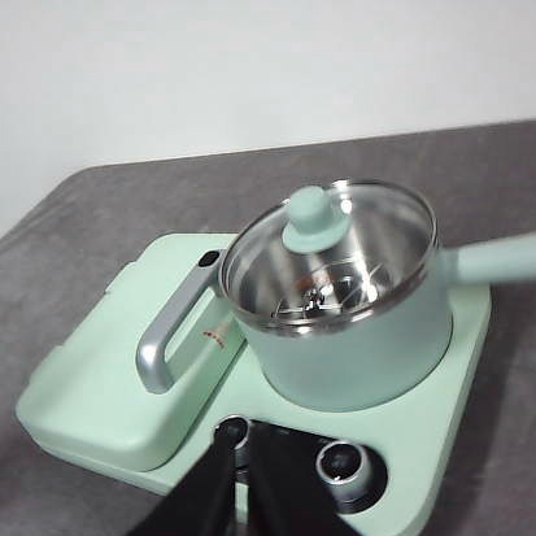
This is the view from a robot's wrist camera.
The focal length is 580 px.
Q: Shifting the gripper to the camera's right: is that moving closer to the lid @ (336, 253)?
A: yes
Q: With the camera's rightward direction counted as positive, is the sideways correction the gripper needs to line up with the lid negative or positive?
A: positive
